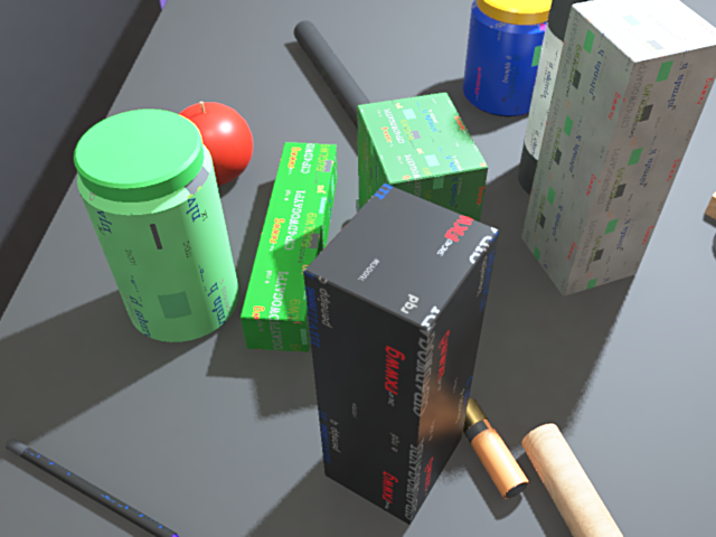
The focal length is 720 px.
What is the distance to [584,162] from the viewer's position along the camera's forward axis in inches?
18.75

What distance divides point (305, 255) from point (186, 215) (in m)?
0.113

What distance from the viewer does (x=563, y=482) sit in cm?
42.7

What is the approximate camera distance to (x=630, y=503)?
0.442m

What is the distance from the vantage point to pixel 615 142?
0.445 m

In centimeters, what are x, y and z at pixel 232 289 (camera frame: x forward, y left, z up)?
(53.1, 9.1, -1.5)

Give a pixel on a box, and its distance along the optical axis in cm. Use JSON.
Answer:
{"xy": [396, 344], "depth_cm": 31.2}

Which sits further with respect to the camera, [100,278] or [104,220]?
[100,278]

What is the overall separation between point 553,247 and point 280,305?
212mm

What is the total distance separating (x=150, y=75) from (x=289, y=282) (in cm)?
36.4

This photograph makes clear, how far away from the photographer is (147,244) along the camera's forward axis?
0.450m

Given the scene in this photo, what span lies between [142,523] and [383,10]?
637 mm

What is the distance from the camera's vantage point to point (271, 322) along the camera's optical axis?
1.640ft

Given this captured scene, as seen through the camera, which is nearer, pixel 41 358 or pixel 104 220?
pixel 104 220

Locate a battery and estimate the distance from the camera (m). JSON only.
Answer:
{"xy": [492, 452], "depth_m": 0.448}

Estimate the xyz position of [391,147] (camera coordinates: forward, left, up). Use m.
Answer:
(0.470, -0.022, 0.079)

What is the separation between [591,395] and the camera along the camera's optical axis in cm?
49.4

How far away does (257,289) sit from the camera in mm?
515

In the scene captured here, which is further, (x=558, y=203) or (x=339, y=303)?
(x=558, y=203)
